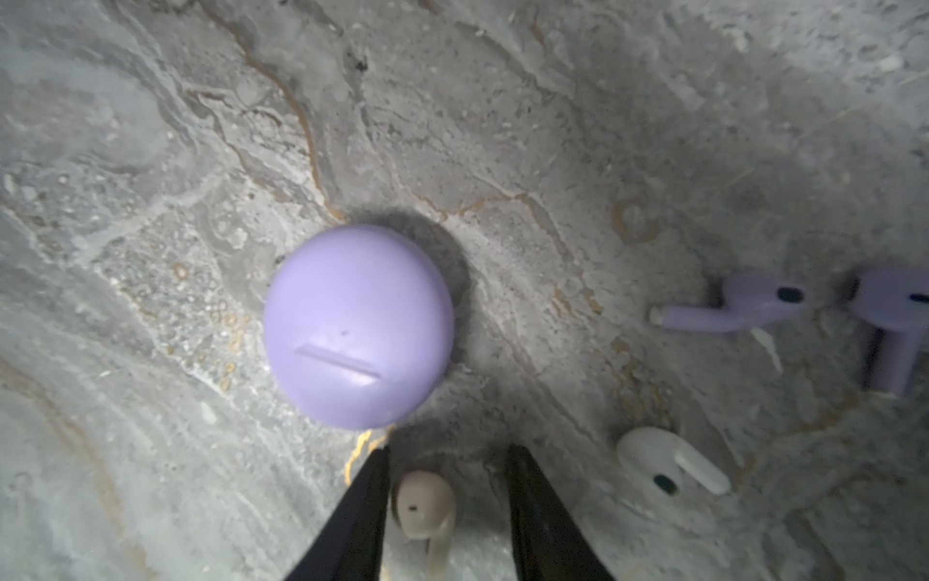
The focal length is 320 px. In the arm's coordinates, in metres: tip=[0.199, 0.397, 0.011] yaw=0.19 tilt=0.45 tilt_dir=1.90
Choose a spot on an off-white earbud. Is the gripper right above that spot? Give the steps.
Off-white earbud: pixel (424, 503)
Where the gripper would land: (445, 460)
Offset right in the picture: about -0.005 m
Offset up in the picture: about -0.005 m
Picture right, in the arm's axes = (cos(yaw), sin(yaw)) = (cos(0.19), sin(0.19)) = (0.982, 0.189)
Picture up, in the arm's axes = (-sin(yaw), cos(yaw)) = (-0.189, 0.982)
Move = offset right * picture right + offset up * picture up = -0.005 * (0.982, 0.189) + (-0.005) * (-0.189, 0.982) = (-0.004, -0.006) m
New position = tip + move = (0.199, 0.397) + (-0.004, -0.006) = (0.195, 0.391) m
Distance to move = sqrt((-0.004)^2 + (-0.006)^2) = 0.007 m
Lined up (within 0.02 m)? 0.007 < 0.02, so yes
